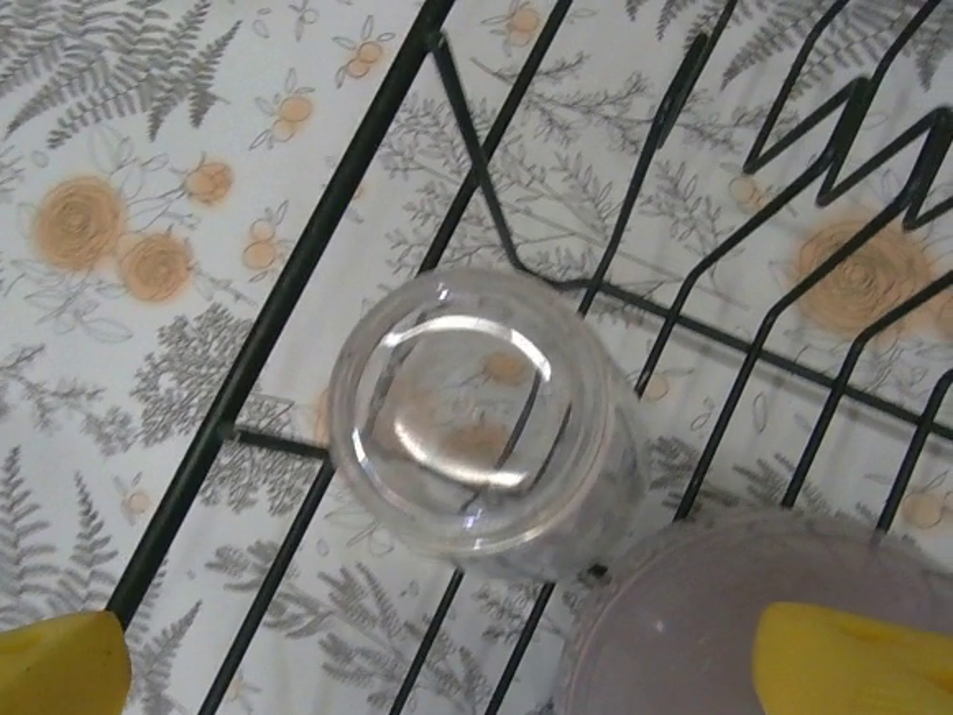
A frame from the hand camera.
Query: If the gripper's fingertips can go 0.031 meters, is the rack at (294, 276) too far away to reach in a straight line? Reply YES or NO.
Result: YES.
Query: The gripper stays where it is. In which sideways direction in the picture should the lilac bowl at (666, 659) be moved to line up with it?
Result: Left.
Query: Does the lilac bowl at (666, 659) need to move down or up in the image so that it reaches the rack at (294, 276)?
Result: Up.
